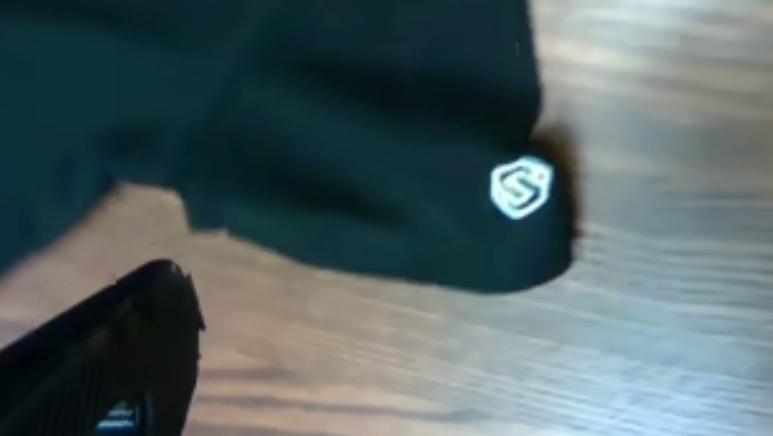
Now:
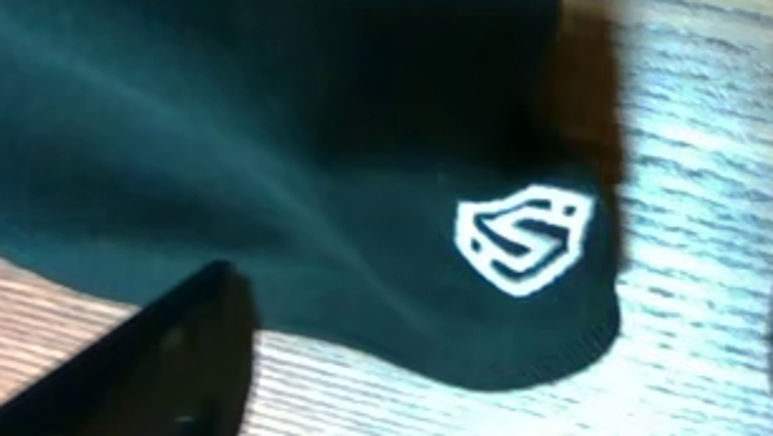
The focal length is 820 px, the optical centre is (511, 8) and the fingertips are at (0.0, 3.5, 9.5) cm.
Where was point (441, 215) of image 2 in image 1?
[480, 169]
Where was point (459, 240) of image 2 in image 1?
[491, 190]
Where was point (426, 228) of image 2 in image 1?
[472, 177]
